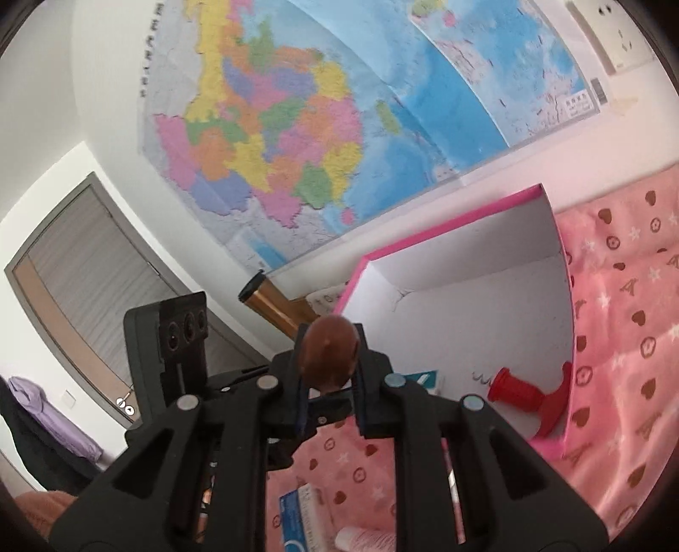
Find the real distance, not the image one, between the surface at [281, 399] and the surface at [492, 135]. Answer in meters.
0.302 m
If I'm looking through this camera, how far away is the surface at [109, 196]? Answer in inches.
44.7 in
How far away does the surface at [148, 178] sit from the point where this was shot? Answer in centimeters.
77.2 cm
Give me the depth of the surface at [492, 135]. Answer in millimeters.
218 mm
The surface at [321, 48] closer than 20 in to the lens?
yes
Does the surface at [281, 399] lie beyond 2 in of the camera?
yes
